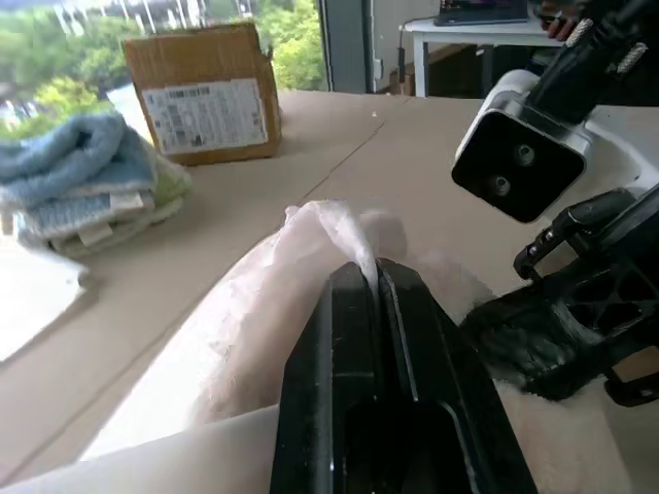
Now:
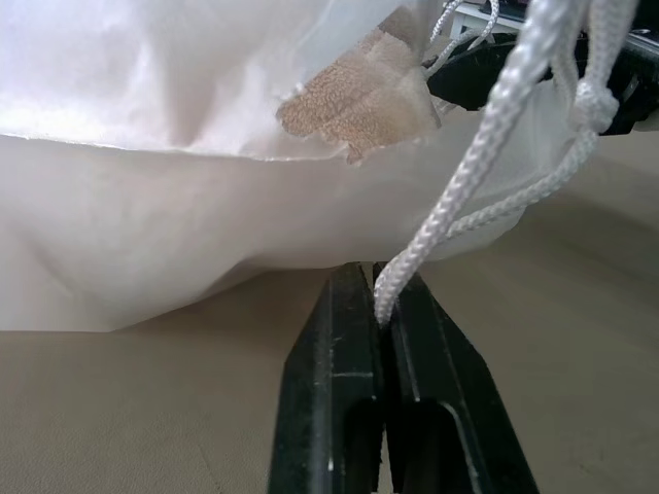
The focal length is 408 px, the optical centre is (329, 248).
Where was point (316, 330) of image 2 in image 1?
on the gripper
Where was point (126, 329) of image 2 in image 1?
out of view
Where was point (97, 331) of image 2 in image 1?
out of view
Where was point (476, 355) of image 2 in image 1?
on the gripper
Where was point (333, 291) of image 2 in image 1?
on the gripper
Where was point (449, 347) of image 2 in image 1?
on the gripper
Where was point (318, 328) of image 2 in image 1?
on the gripper
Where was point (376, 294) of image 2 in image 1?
on the gripper
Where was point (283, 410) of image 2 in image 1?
on the gripper
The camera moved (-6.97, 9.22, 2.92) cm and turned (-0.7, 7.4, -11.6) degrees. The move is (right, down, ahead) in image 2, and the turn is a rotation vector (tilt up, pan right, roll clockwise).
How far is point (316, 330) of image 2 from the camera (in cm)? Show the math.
In image 1: it moves with the camera, so can't triangulate
Estimated depth ~ 6.7 cm
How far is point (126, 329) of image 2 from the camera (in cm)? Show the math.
In image 1: out of view, so can't triangulate
Estimated depth ~ 16.1 cm
